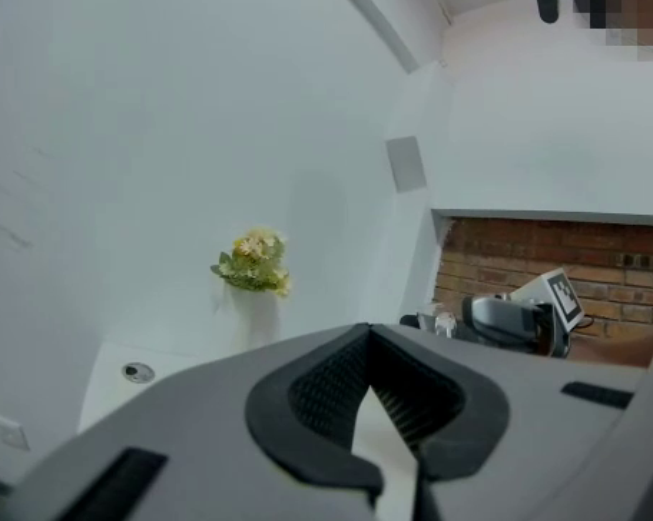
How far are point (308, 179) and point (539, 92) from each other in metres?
0.994

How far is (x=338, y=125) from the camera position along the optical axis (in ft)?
2.019

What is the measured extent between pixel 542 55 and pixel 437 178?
847mm

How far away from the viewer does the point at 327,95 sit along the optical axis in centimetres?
56.6

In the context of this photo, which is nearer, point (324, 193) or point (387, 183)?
point (324, 193)

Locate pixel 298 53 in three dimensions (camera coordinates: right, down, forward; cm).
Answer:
(-11.4, -60.4, 47.5)

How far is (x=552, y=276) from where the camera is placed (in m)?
0.160

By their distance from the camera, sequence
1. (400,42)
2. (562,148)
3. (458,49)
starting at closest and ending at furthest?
(562,148), (400,42), (458,49)

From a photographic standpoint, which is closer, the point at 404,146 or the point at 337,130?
the point at 337,130

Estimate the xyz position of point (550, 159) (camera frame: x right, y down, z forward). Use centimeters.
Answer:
(73.2, -31.2, 42.5)

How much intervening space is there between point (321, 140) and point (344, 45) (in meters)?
0.409

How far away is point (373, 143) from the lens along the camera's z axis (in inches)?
28.20

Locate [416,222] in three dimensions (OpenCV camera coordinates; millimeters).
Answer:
(331, -137, 746)

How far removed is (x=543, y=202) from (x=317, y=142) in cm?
74.5

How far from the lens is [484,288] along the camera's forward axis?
0.672m

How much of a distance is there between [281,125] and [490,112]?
2.775ft

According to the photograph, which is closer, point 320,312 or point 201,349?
point 201,349

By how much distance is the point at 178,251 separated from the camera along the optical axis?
17.81 inches

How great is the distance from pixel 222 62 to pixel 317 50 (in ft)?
1.034

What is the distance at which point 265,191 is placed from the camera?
1.765 ft

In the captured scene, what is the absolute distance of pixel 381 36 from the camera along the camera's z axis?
2.016 ft

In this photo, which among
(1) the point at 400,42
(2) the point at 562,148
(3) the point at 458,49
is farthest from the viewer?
(3) the point at 458,49

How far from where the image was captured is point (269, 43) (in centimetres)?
42.3
